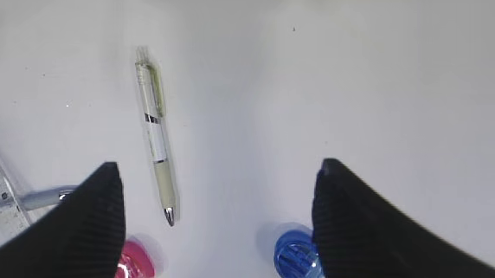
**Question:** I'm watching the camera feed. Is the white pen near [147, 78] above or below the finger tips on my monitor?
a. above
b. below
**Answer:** a. above

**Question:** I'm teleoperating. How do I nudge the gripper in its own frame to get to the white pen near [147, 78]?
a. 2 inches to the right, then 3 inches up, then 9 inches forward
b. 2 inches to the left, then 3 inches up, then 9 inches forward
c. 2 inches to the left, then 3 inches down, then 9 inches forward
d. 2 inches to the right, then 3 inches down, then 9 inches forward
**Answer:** c. 2 inches to the left, then 3 inches down, then 9 inches forward

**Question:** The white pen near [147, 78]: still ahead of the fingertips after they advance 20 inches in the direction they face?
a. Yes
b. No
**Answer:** b. No

